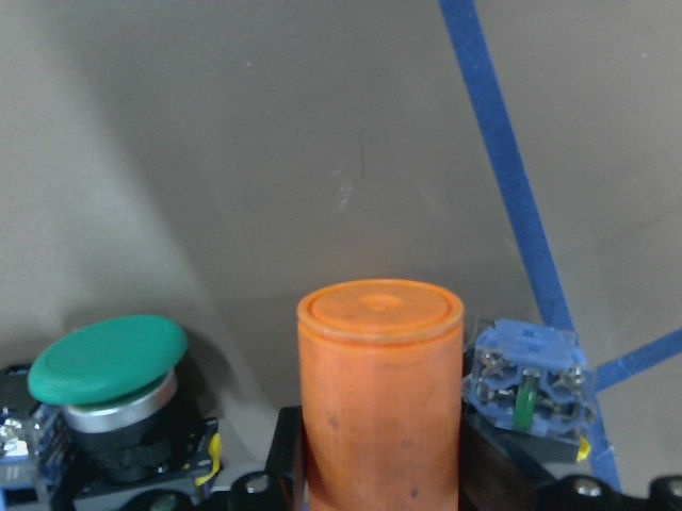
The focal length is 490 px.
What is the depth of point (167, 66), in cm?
13.6
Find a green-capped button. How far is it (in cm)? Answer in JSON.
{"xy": [112, 357], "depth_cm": 12.9}
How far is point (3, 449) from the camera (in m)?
0.12
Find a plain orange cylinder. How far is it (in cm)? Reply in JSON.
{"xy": [379, 341], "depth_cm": 12.1}
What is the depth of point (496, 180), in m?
0.16
